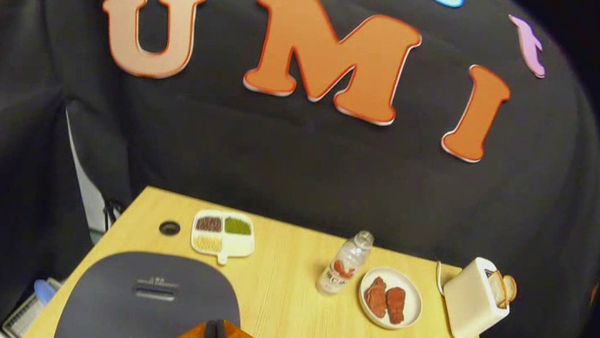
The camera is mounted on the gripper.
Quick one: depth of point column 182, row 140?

0.661 m

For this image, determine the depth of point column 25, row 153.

0.471 m

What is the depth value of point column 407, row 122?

0.596 m

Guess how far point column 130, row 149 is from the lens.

0.730 m

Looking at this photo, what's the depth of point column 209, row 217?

0.671 m

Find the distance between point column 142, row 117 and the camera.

0.634 m

